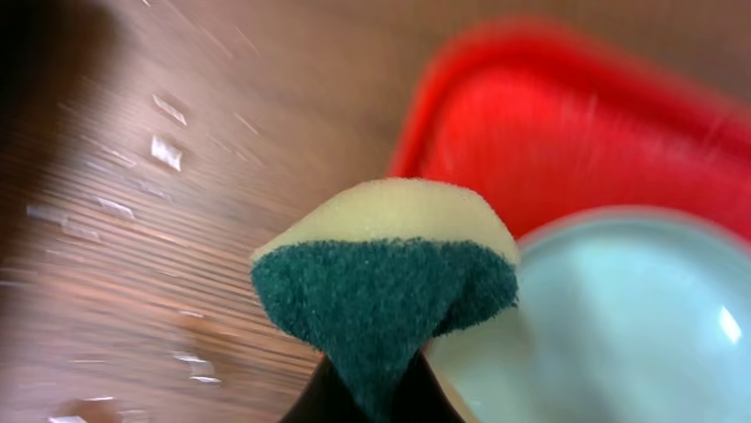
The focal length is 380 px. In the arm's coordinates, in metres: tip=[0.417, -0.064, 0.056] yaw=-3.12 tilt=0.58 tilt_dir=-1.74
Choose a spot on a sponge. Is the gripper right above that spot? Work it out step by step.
Sponge: at (387, 276)
Where the gripper would land: (372, 347)
Error right in the image ~ -0.002 m
Error up in the image ~ 0.019 m
Image right, in the arm's axes = (cos(yaw), sin(yaw)) = (cos(-3.12), sin(-3.12)) = (-1.000, -0.022)
Image up, in the arm's axes = (-sin(yaw), cos(yaw)) = (0.022, -1.000)
Move = error right * image right + error up * image up = -0.002 * (-1.000, -0.022) + 0.019 * (0.022, -1.000) = (0.002, -0.019) m
Target = tip + move = (0.417, -0.064) + (0.002, -0.019) = (0.419, -0.083) m
Length of the move = sqrt(0.002**2 + (-0.019)**2) = 0.019 m
Lined up (within 0.02 m)? 0.019 < 0.02, so yes
